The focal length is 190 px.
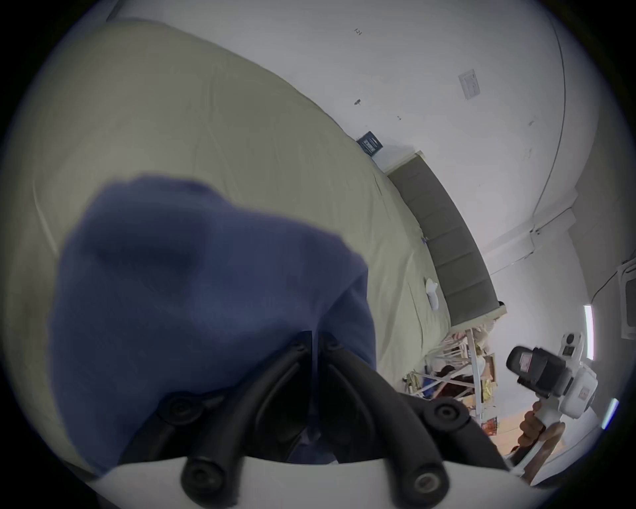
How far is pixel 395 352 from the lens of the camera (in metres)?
0.283

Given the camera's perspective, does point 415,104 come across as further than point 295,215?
Yes

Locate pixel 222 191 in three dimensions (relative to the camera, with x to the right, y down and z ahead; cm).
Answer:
(-9.0, -5.9, 15.4)

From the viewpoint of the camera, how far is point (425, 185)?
1.032 meters

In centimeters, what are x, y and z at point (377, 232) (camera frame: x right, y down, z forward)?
(14.6, -5.7, 44.7)

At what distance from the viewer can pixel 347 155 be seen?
1.937 ft

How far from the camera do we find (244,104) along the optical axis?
246mm

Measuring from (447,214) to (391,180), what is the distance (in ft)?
1.622

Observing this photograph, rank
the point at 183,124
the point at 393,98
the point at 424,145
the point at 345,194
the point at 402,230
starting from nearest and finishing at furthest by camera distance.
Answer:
the point at 183,124 → the point at 345,194 → the point at 402,230 → the point at 393,98 → the point at 424,145

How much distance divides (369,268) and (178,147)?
328 millimetres

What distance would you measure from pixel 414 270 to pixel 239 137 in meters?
0.643

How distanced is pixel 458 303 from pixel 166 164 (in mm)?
1099

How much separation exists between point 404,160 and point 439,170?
1.491 ft

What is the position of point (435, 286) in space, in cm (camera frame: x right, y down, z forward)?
(48.4, 13.1, 67.3)

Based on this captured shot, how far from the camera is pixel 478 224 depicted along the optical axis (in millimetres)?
1851

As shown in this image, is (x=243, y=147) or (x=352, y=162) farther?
(x=352, y=162)

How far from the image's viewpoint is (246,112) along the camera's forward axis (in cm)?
24.0

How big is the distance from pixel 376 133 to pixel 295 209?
3.835 ft

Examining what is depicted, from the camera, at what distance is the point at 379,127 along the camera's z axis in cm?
98.8

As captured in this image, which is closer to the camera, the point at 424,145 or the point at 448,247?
the point at 448,247

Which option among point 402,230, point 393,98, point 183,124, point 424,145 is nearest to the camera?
point 183,124

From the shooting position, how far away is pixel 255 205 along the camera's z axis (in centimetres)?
18.0

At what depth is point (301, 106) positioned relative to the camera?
1.657 feet
